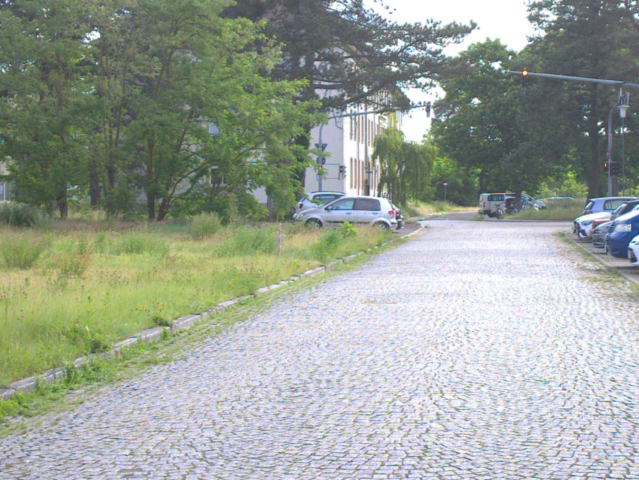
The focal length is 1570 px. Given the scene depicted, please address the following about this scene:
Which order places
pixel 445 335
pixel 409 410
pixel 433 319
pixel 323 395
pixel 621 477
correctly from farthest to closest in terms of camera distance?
pixel 433 319, pixel 445 335, pixel 323 395, pixel 409 410, pixel 621 477

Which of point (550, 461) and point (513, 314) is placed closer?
point (550, 461)

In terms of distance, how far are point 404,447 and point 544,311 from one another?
11.1 meters

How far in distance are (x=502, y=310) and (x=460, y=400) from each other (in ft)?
29.9

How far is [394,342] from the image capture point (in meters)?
15.9

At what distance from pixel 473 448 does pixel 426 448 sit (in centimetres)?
28

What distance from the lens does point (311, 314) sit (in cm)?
2029

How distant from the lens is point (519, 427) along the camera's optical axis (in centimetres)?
990

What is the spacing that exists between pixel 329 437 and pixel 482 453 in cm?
112

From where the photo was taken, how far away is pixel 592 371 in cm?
1298

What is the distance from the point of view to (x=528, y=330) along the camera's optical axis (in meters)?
16.9

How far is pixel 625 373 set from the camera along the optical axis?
13.0 m

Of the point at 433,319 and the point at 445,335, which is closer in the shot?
the point at 445,335

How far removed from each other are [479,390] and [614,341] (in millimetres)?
4678

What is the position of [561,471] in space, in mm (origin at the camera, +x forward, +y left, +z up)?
(8454, -1307, -1239)

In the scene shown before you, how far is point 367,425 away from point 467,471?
1799mm

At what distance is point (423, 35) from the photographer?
76.4m

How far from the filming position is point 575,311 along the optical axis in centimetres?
1996

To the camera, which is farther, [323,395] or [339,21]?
[339,21]

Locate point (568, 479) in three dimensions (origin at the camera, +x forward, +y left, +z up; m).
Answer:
(8.16, -1.30, -1.24)

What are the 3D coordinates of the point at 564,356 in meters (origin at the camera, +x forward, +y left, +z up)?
(14.18, -2.22, -1.04)

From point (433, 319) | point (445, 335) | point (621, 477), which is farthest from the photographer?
point (433, 319)

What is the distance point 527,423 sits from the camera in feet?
33.1
